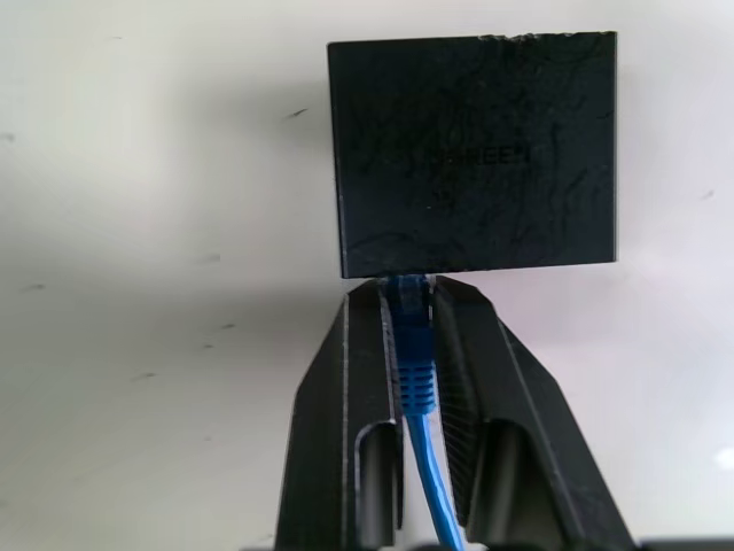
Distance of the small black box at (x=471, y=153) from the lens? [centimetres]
roughly 7.8 cm
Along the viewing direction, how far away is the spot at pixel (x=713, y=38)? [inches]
roughly 3.9 in
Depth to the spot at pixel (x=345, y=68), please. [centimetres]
roughly 7.7 cm
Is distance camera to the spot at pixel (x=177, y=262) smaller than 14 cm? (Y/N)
Y
